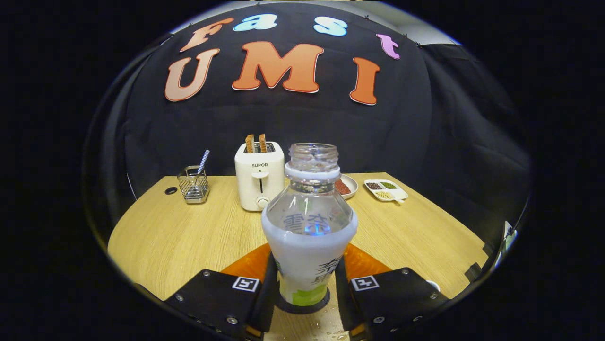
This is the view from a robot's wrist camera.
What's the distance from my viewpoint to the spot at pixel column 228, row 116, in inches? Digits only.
20.2
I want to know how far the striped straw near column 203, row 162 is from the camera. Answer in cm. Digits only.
40.6
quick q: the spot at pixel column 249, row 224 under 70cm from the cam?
yes
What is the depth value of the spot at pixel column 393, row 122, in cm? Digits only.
71.0
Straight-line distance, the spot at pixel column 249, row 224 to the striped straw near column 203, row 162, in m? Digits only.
0.268
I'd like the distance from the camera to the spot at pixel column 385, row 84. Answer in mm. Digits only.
602
